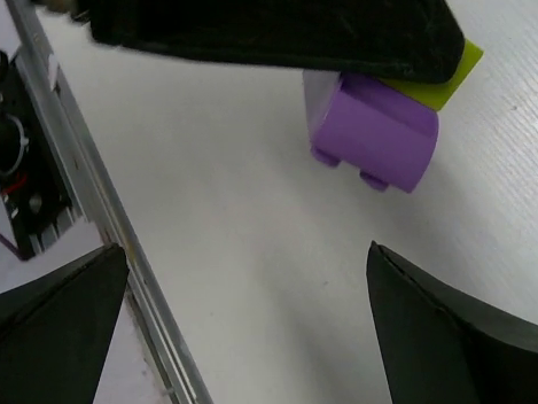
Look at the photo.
To line up sideways with the yellow-green brick at <434, 96>, should the gripper move to the left or to the right? Right.
Estimate from the photo: is the purple lego at <368, 125> within 35 mm of the gripper's fingertips in a straight line? Answer yes or no. No.
